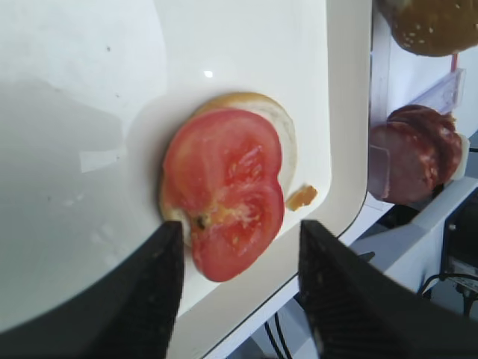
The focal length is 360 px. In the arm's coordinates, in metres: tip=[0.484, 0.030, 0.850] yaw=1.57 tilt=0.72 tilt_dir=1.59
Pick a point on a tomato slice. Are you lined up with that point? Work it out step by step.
Tomato slice: at (224, 191)
Going straight down, the gripper lands at: (155, 191)
Error right in the image: about 0.023 m
Error up in the image: about 0.000 m
Image right, in the arm's axes = (cos(yaw), sin(yaw)) = (cos(1.57), sin(1.57)) = (0.001, 1.000)
Image up, in the arm's axes = (-sin(yaw), cos(yaw)) = (-1.000, 0.001)
Move = error right * image right + error up * image up = 0.023 * (0.001, 1.000) + 0.000 * (-1.000, 0.001) = (0.000, 0.023) m
Target = tip + move = (0.484, 0.030) + (0.000, 0.023) = (0.484, 0.053) m
Length of the move = sqrt(0.000^2 + 0.023^2) = 0.023 m
Lined up (within 0.02 m)? 0.023 >= 0.02, so no
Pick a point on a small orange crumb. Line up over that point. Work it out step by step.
Small orange crumb: at (302, 197)
Going straight down, the gripper lands at: (155, 191)
Error right in the image: about 0.110 m
Error up in the image: about -0.040 m
Image right, in the arm's axes = (cos(yaw), sin(yaw)) = (cos(1.57), sin(1.57)) = (0.001, 1.000)
Image up, in the arm's axes = (-sin(yaw), cos(yaw)) = (-1.000, 0.001)
Move = error right * image right + error up * image up = 0.110 * (0.001, 1.000) + (-0.040) * (-1.000, 0.001) = (0.040, 0.110) m
Target = tip + move = (0.484, 0.030) + (0.040, 0.110) = (0.524, 0.140) m
Length of the move = sqrt(0.040^2 + 0.110^2) = 0.117 m
Lined up already (within 0.02 m)? 0.117 >= 0.02, so no
